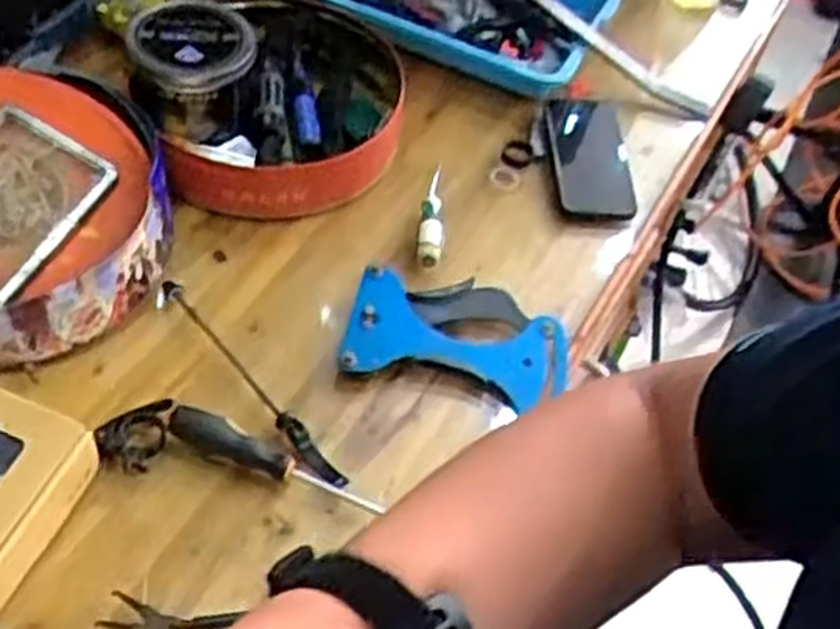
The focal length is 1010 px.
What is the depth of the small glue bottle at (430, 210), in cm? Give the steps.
Edge pixels: (439, 166), (429, 268)
Physical span ≈ 10.1 cm
Span in pixels = √((439 − 429)² + (268 − 166)²) = 102 px
Distance from the camera = focal length × physical span / span in pixels = 1010 × 10.1 / 102 = 100.0 cm
